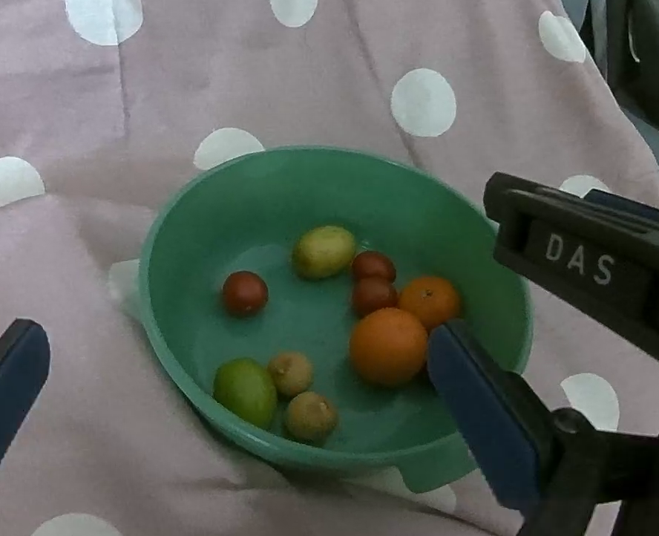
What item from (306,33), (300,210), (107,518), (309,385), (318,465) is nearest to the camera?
(318,465)

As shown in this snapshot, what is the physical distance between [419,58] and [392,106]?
0.194ft

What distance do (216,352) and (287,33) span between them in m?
0.327

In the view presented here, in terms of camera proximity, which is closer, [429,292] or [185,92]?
[429,292]

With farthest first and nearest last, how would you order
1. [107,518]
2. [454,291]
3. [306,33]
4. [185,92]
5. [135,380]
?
1. [306,33]
2. [185,92]
3. [454,291]
4. [135,380]
5. [107,518]

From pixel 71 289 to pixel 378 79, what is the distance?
13.54 inches

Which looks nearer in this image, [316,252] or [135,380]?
[135,380]

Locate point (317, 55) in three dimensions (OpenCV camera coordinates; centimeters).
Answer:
(-0.6, -21.5, 42.9)

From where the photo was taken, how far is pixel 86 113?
13.02 inches

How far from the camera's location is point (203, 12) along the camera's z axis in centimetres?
35.0

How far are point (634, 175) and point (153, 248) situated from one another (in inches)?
16.99

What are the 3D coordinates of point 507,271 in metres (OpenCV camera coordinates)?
(0.105, 0.005, 0.255)

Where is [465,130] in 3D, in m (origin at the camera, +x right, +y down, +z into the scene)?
(0.137, -0.128, 0.418)

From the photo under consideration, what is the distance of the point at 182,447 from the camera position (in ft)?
0.667

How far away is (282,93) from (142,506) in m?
0.377

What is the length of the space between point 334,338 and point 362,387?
0.040 m

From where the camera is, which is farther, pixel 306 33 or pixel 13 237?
pixel 306 33

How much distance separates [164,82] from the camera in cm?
36.2

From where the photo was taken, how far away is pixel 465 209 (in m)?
0.280

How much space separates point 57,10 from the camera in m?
0.263

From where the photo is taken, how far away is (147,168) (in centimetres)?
37.2

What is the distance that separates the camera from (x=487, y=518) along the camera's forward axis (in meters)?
0.222

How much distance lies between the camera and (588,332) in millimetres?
349
